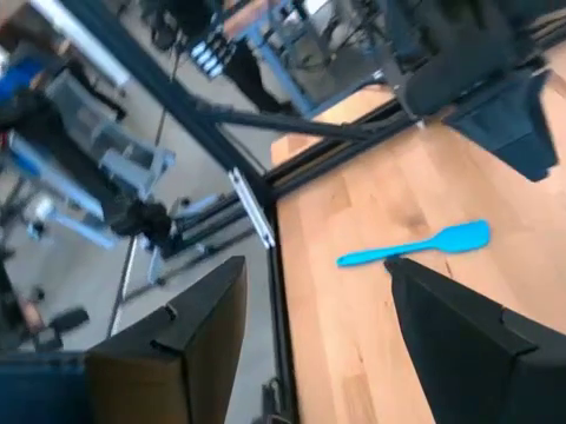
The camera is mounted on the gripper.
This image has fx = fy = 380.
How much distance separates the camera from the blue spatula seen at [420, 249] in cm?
50.4 cm.
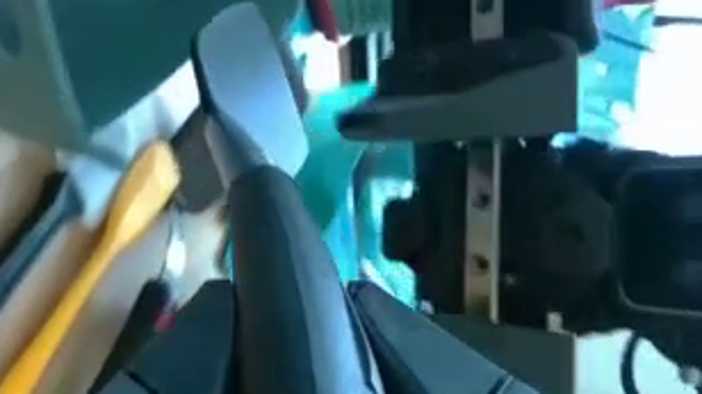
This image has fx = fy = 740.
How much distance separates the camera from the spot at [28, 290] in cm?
30.5 cm.
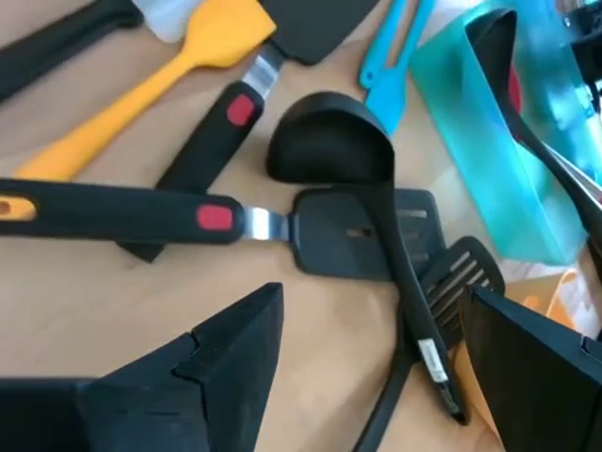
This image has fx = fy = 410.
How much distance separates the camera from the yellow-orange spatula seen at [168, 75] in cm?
24.5 cm.
